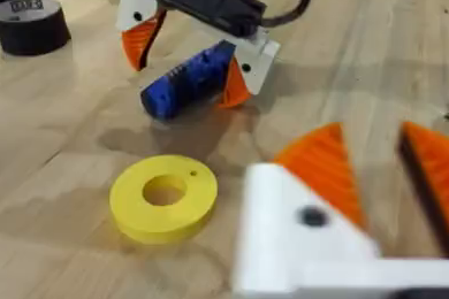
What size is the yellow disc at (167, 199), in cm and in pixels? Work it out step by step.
Physical span ≈ 8.6 cm
Opposite edges: (109, 199), (214, 199)
Span in the image = 214 - 109 = 105 px
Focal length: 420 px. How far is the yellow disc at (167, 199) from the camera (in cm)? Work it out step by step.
Depth = focal length * physical span / span in the image = 420 * 8.6 / 105 = 34.4 cm
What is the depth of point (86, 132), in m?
0.435
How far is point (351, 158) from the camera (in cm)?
42.8
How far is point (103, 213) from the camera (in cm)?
35.2
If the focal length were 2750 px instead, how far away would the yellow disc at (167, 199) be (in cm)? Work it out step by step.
Depth = focal length * physical span / span in the image = 2750 * 8.6 / 105 = 225.2 cm
